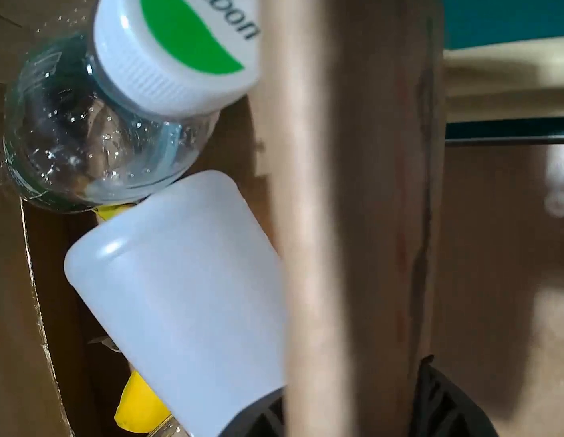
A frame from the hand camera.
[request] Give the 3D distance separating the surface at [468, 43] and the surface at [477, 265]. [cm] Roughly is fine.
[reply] 25
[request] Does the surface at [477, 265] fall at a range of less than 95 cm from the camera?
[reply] Yes
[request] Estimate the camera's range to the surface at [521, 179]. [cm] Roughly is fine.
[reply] 39
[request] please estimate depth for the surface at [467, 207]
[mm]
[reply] 428
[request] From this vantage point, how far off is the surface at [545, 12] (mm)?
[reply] 330
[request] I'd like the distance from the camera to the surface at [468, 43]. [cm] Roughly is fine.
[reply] 39
